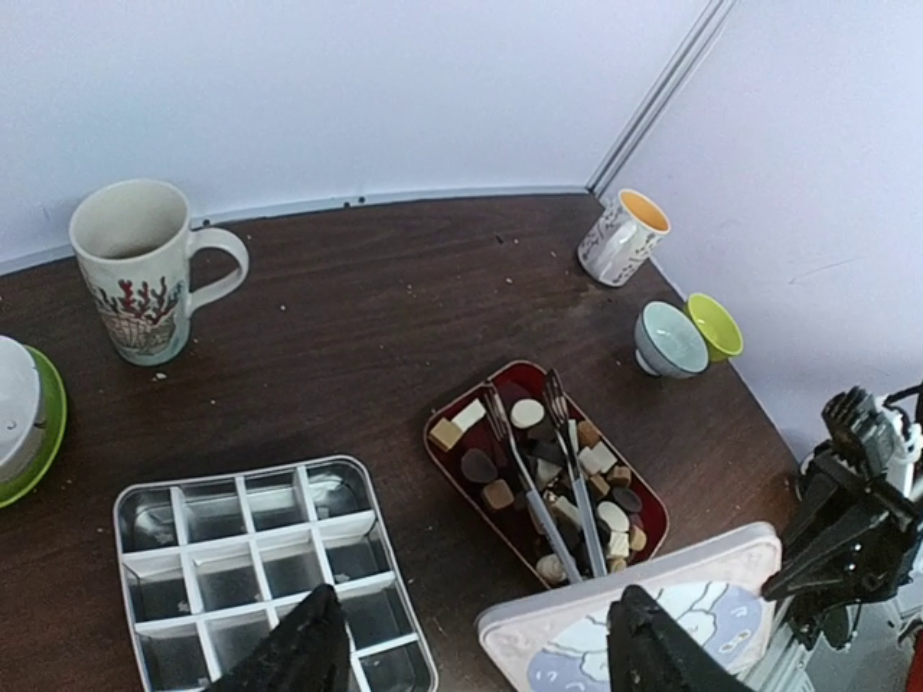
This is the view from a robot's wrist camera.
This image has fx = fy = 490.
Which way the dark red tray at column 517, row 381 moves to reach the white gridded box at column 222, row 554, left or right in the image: left.
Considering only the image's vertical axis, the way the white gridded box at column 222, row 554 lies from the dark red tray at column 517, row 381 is down.
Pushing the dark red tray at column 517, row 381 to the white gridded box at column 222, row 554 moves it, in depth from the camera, closer
